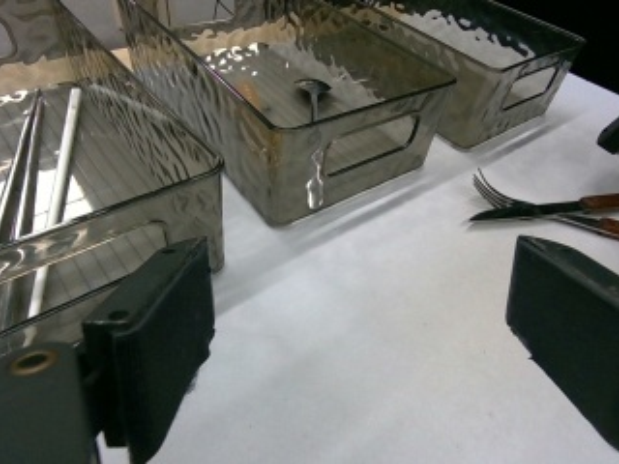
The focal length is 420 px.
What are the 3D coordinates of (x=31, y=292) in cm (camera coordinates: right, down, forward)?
(-14.5, 3.2, 22.4)

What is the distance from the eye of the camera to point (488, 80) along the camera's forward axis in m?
0.320

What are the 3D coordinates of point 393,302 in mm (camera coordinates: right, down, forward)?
(50, 42, 247)

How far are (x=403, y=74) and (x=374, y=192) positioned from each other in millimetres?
99

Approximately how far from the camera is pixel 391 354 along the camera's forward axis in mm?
223

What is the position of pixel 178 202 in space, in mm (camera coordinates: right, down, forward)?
(-59, -14, 193)

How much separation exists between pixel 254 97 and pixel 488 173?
0.719 ft

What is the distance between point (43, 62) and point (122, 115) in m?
0.123

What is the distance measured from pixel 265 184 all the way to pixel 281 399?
12.5cm

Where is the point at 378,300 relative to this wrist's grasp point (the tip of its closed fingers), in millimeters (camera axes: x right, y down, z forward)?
(26, 33, 134)

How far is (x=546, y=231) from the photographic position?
30.5cm

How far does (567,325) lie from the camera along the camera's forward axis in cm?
7.8

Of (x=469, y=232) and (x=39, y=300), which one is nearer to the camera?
(x=39, y=300)

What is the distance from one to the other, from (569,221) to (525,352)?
0.438ft

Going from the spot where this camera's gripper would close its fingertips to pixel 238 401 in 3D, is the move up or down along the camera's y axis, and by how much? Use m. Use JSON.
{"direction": "down", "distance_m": 0.073}

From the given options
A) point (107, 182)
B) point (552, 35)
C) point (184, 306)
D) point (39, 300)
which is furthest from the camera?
point (552, 35)

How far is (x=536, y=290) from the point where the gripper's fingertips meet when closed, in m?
0.043

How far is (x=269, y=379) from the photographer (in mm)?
208

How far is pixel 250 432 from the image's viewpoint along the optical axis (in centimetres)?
19.0

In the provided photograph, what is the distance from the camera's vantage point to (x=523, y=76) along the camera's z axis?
1.121 feet

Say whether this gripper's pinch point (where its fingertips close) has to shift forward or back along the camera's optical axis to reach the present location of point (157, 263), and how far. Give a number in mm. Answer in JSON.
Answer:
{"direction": "back", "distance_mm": 27}

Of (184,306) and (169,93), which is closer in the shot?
(184,306)

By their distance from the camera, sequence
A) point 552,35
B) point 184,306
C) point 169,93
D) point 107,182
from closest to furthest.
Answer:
point 184,306 < point 107,182 < point 169,93 < point 552,35

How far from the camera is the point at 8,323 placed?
211 millimetres

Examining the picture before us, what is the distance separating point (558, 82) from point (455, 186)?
17.9 centimetres

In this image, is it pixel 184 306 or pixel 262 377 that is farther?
pixel 262 377

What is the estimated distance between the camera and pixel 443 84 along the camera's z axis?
28.5 centimetres
